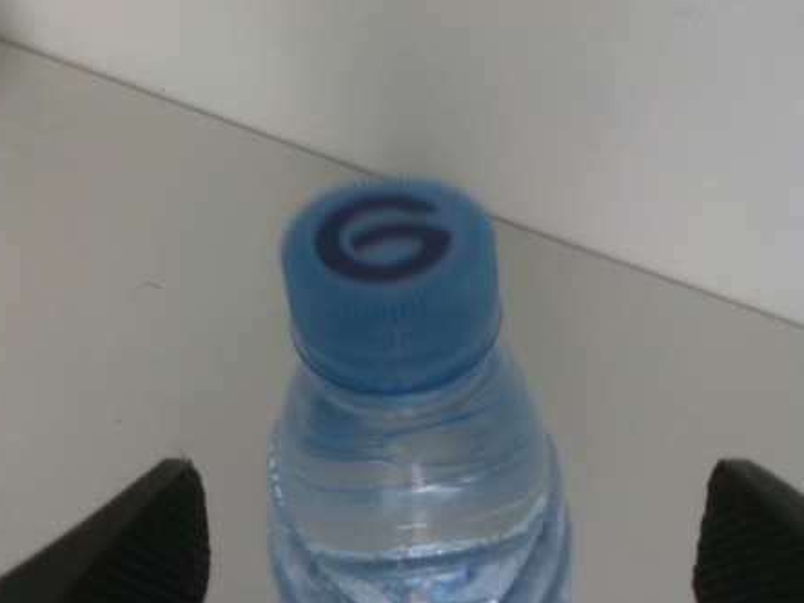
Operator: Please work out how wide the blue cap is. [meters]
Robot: 0.10 meters
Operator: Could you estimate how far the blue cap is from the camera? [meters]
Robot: 0.37 meters
